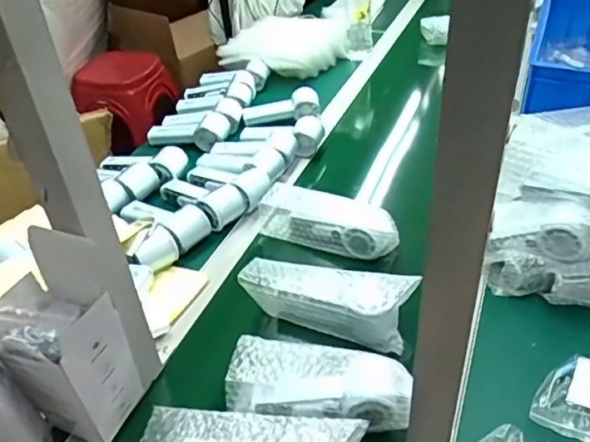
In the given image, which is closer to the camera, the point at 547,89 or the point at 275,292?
the point at 275,292

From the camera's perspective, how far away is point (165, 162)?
96.5 centimetres

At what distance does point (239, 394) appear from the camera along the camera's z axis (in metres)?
0.593

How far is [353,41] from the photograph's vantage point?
1334mm

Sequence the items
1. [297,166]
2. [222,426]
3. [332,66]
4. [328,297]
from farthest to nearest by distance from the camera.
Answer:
[332,66] > [297,166] > [328,297] > [222,426]

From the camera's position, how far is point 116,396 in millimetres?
592

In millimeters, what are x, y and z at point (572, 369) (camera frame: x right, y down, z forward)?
(317, 170, 623)

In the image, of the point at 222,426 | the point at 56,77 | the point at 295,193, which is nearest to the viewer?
the point at 56,77

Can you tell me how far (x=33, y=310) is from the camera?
50.7 cm

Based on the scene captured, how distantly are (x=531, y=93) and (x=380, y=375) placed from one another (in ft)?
1.876

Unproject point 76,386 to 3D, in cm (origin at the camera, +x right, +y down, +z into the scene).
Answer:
(-20.0, 15.2, 52.8)

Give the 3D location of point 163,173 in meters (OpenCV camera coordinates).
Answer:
(-0.220, -0.081, 0.960)

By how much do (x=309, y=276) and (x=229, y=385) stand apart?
17.3cm

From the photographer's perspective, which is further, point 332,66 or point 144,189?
point 332,66

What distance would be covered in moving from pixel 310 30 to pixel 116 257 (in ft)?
3.527

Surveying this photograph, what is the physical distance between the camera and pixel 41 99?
1.462 ft

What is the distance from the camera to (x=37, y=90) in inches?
17.26

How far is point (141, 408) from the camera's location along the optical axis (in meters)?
0.662

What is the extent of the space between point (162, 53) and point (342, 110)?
3.698ft

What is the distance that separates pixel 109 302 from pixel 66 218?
0.276 ft

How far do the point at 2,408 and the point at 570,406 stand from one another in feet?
1.823

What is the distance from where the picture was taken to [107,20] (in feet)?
7.751

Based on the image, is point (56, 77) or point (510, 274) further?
point (510, 274)
